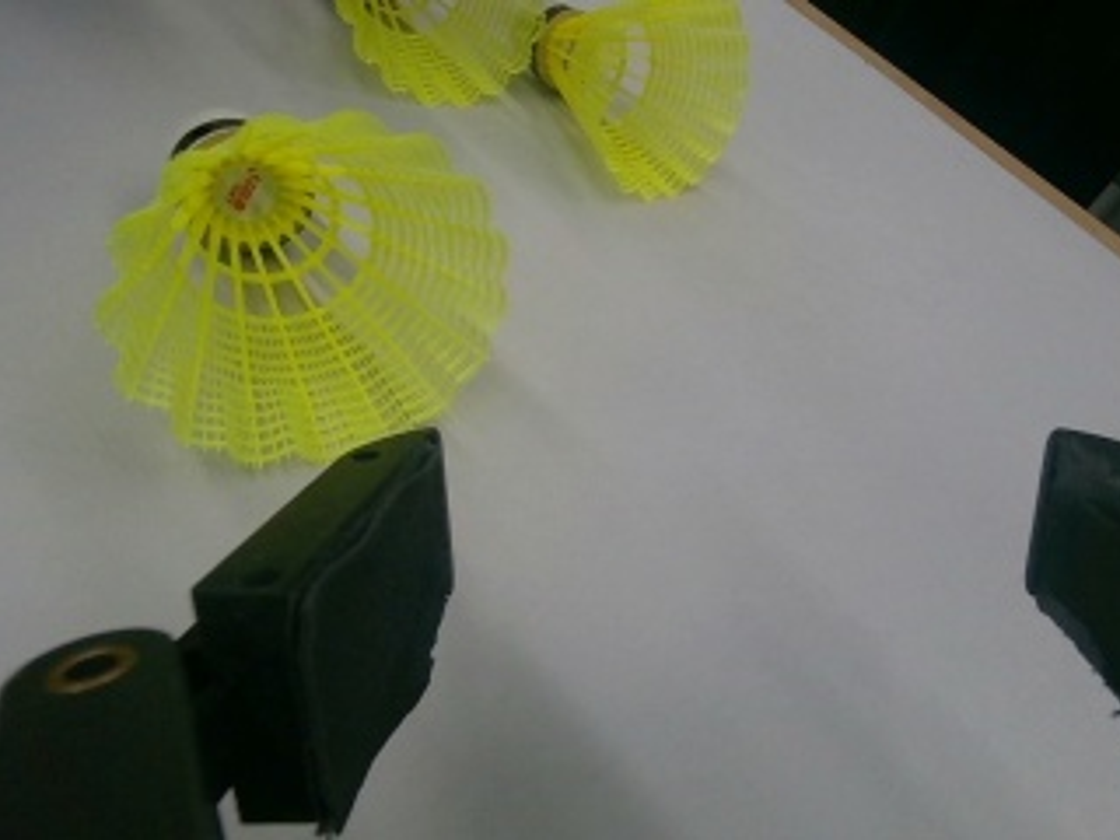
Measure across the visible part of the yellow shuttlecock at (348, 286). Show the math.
True size ≈ 6.2 cm
Edges: (105, 297), (497, 280)
Size in pixels = √((497 - 105)² + (297 - 280)²) = 392 px
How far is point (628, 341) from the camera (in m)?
0.20
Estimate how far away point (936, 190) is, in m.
0.35
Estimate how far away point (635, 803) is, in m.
0.13
